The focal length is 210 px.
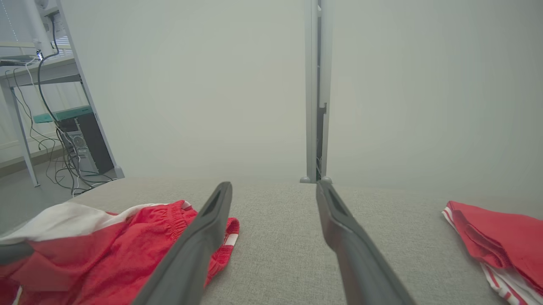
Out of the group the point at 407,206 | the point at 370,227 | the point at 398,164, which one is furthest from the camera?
the point at 398,164

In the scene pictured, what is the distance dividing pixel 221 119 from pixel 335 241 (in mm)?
766

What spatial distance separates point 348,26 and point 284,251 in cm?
61.1

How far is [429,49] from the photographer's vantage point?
20.89 inches

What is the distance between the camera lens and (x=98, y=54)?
81.7 centimetres

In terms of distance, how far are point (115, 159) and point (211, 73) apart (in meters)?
0.713

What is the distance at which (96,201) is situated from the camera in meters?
0.442

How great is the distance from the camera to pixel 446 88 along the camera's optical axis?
55.2 cm

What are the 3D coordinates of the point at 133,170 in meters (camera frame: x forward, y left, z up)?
(1.037, 0.687, -0.006)

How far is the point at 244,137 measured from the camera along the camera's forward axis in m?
0.785

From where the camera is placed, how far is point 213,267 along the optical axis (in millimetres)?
238

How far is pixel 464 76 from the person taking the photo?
0.529m

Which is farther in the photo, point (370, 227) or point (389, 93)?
point (389, 93)

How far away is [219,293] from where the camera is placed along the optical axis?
22.2 cm

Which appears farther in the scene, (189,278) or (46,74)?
(46,74)

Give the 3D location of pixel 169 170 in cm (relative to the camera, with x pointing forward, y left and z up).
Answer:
(96.2, 47.0, -0.7)

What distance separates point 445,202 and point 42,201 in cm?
209.1
